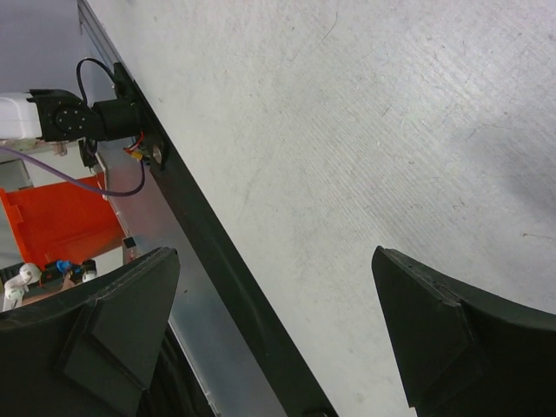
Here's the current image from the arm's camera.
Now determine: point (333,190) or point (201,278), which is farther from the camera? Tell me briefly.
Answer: Between point (333,190) and point (201,278), the greater distance from the camera belongs to point (201,278).
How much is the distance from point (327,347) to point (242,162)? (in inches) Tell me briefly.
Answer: As the crow flies, point (327,347) to point (242,162) is 8.2 inches.
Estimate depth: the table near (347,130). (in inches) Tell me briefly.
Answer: In this image, the depth of the table near (347,130) is roughly 9.5 inches.
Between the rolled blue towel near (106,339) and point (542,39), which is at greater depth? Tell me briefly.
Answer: No rolled blue towel in view, so I can't say.
